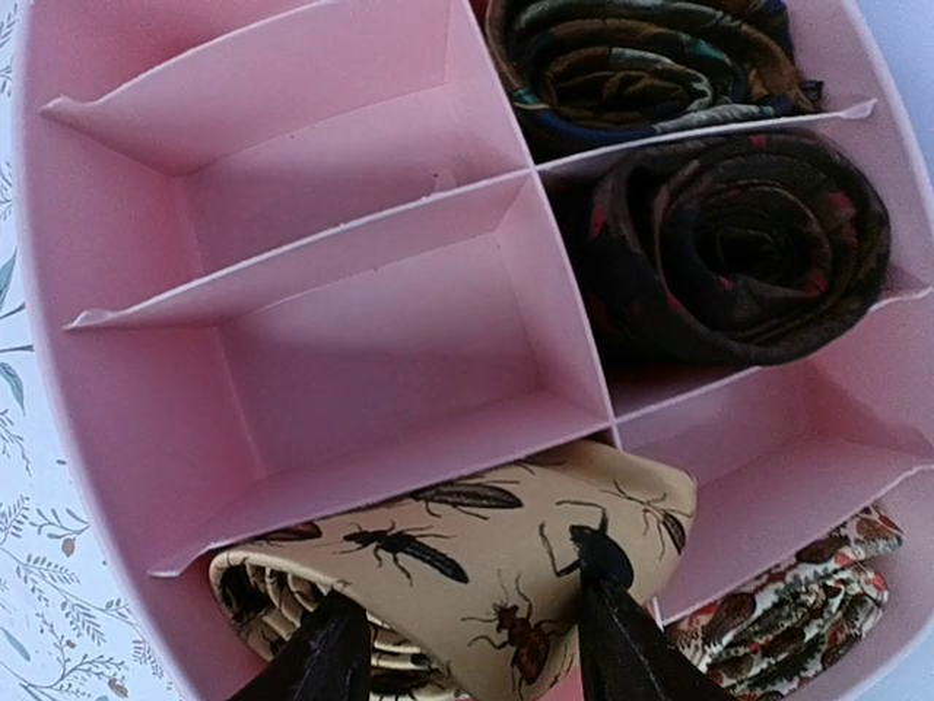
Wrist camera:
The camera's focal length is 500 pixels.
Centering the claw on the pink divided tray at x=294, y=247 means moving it 3.9 cm left and 6.3 cm up.
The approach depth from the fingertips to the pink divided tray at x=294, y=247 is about 3.9 cm.
